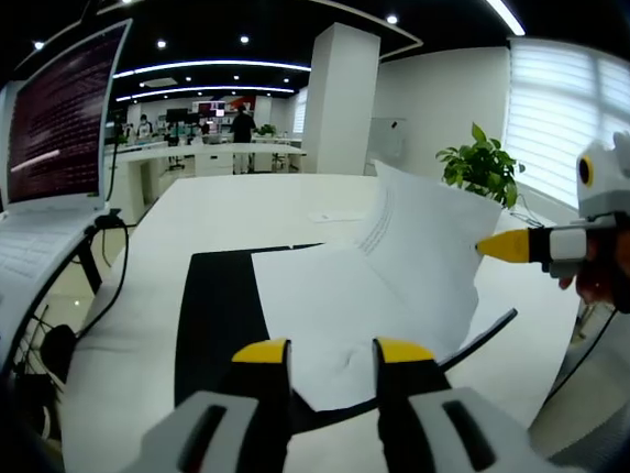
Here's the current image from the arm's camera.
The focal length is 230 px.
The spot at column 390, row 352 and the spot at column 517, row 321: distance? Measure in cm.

35

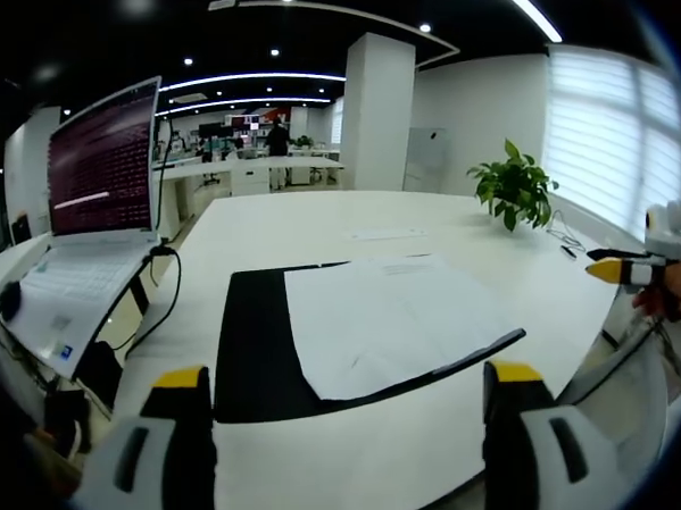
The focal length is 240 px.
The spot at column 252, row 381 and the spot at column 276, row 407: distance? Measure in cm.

5

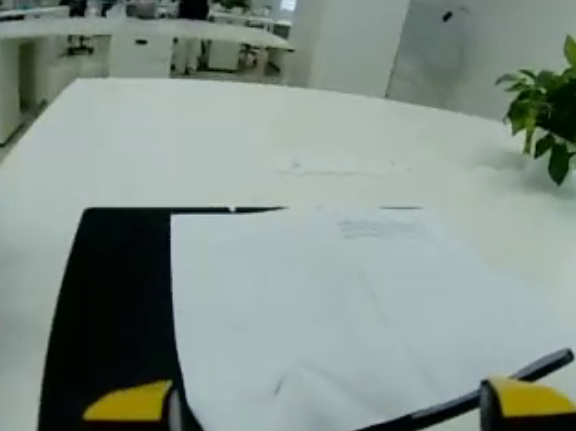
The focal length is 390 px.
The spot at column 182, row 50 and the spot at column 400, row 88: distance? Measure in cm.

260

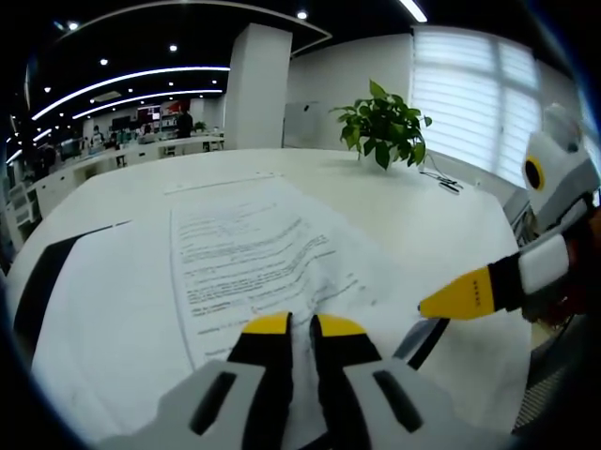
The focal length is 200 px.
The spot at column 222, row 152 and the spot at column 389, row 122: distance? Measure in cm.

74

